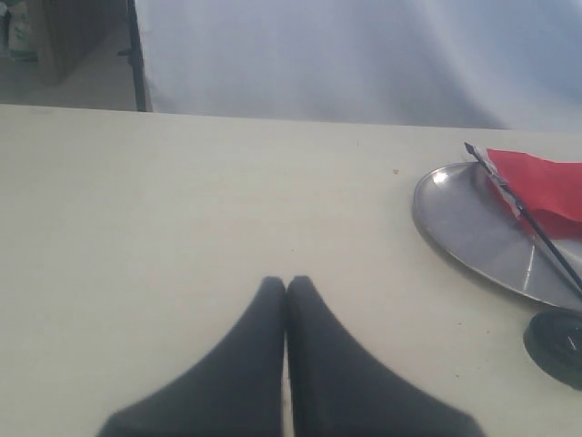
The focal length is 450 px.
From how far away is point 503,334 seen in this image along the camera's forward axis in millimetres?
356

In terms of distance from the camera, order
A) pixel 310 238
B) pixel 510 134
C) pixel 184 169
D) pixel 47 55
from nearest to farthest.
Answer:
pixel 310 238 < pixel 184 169 < pixel 510 134 < pixel 47 55

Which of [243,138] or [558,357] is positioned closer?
[558,357]

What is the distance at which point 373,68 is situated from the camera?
0.840 metres

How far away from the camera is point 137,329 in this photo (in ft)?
1.090

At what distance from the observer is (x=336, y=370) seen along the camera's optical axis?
0.231 ft

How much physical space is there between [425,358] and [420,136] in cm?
42.0

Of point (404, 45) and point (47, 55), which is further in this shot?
point (47, 55)

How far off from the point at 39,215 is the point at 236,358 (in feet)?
1.417

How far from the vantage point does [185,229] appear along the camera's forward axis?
1.430ft

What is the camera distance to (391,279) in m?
0.402

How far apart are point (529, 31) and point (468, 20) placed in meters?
0.112

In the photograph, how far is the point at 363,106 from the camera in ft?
2.866

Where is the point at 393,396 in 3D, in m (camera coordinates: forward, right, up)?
(0.062, 0.014, -0.027)

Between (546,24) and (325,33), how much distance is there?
393mm

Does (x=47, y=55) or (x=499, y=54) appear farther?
(x=47, y=55)

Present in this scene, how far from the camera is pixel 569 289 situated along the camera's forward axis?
0.399 m

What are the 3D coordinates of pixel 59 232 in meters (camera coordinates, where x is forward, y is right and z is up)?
(0.419, -0.213, -0.032)

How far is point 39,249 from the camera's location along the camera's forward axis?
15.62 inches

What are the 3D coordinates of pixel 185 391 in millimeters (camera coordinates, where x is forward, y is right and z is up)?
(63, -14, -27)

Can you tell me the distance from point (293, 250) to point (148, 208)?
158 millimetres

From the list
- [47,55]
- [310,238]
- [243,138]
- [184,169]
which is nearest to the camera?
[310,238]

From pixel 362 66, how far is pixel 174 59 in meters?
0.342
